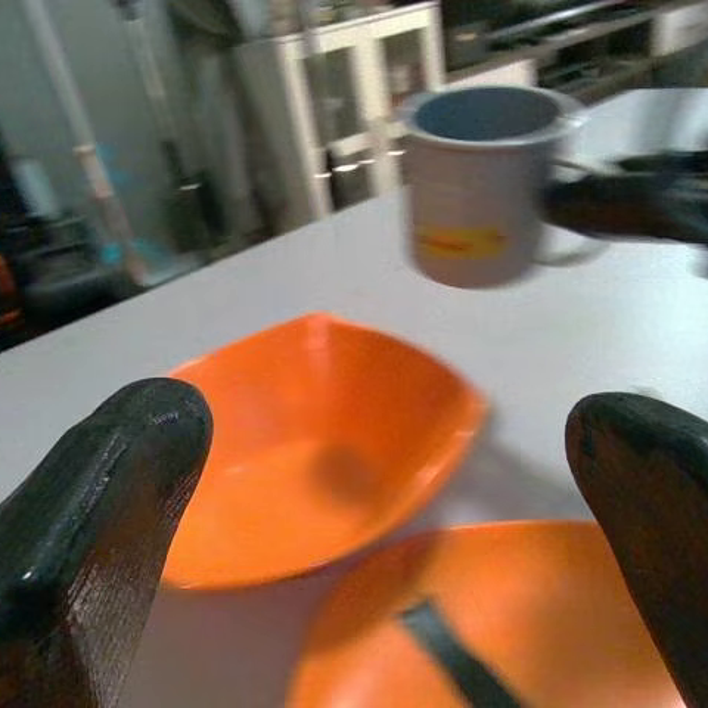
Q1. What's the camera's distance to the grey mug?
A1. The grey mug appears at a camera distance of 265 millimetres.

Q2. To pick up the grey mug, how wide is it across?
A2. Side to side, the width of the grey mug is about 66 millimetres.

Q3. Quick question, how long is the grey mug?
A3. Taking its longest dimension, the grey mug measures about 103 millimetres.

